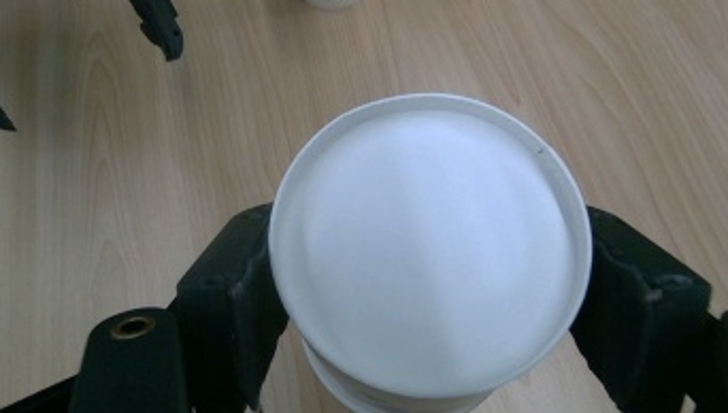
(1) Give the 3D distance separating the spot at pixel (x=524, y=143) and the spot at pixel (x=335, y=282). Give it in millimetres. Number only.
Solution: 44
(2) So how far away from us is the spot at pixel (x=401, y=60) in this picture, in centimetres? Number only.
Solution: 32.9
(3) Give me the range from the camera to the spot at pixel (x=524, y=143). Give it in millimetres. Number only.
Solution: 88
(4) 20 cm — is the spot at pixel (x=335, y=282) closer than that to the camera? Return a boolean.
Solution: True
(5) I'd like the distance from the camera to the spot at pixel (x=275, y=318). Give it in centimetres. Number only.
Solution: 8.5
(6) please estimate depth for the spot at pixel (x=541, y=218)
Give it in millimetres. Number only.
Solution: 82
